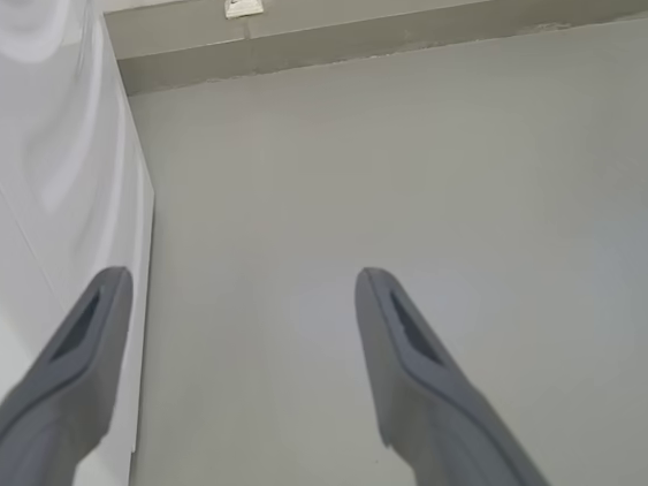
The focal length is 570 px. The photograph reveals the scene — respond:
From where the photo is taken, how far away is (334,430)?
1.653 ft

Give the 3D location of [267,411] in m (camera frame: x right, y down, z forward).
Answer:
(-0.051, 0.149, 0.515)

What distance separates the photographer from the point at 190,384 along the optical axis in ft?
1.756

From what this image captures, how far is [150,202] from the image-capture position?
685 millimetres

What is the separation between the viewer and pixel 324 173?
0.745m

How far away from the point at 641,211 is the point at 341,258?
325 millimetres

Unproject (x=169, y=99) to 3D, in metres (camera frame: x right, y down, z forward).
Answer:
(-0.255, -0.238, 0.906)

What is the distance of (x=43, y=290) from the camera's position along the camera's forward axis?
31.9cm

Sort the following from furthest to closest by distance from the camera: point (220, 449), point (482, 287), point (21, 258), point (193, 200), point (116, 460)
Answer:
1. point (193, 200)
2. point (482, 287)
3. point (220, 449)
4. point (116, 460)
5. point (21, 258)

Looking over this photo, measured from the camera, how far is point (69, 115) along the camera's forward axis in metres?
0.400

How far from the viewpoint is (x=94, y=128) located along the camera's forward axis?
0.469m

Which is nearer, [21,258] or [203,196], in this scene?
[21,258]

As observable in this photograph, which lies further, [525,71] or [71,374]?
[525,71]

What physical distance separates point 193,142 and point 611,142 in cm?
54.4

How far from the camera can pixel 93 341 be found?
0.079 meters

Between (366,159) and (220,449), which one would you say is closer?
(220,449)

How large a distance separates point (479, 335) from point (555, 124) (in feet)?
1.195

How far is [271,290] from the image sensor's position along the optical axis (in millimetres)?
614

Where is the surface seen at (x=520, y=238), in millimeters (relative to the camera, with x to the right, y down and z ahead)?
(206, -6, 653)

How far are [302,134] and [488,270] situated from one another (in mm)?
326

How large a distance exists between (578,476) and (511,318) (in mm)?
148

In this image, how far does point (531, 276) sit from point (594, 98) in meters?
0.357

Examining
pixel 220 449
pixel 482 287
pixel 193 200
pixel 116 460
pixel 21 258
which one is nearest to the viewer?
pixel 21 258
